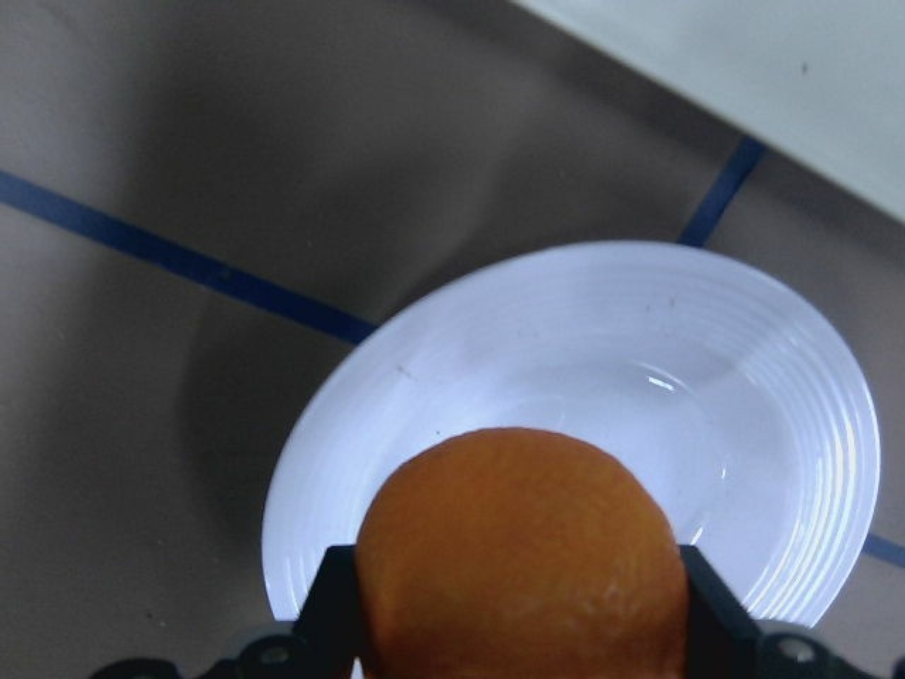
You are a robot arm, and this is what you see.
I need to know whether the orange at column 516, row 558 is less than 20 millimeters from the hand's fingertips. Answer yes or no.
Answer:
No.
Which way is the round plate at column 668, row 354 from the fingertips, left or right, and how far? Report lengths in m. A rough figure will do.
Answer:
0.06 right
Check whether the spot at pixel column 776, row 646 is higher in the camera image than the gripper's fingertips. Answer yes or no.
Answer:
No.
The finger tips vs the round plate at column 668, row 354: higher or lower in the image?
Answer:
Lower.
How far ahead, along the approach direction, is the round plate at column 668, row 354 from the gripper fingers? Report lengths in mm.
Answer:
70
